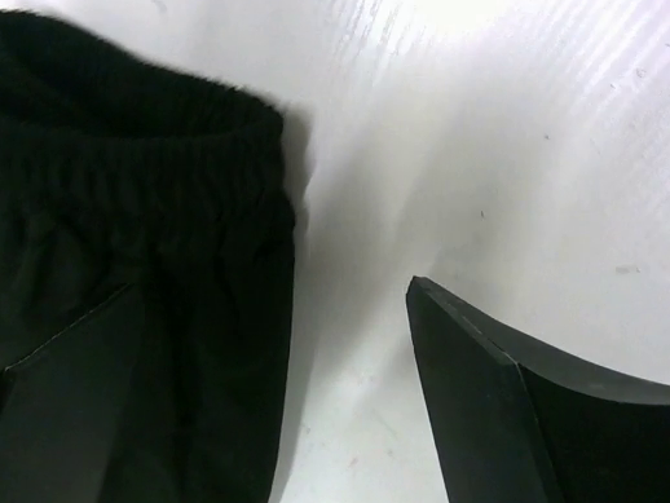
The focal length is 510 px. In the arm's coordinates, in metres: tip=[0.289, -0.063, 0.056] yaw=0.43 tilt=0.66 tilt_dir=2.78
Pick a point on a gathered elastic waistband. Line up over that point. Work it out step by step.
Gathered elastic waistband: at (123, 158)
Going straight down, the gripper lands at: (324, 243)
Gap right in the image ~ -0.056 m
Gap up in the image ~ 0.032 m
Image right, in the arm's axes = (cos(yaw), sin(yaw)) = (cos(0.43), sin(0.43)) = (0.909, 0.417)
Image up, in the arm's axes = (-sin(yaw), cos(yaw)) = (-0.417, 0.909)
Move = gap right * image right + gap up * image up = -0.056 * (0.909, 0.417) + 0.032 * (-0.417, 0.909) = (-0.064, 0.006) m
Goal = tip + move = (0.289, -0.063) + (-0.064, 0.006) = (0.225, -0.057) m
Length of the move = sqrt((-0.064)**2 + 0.006**2) = 0.064 m
Lined up before the move (within 0.02 m)? 0.064 >= 0.02, so no
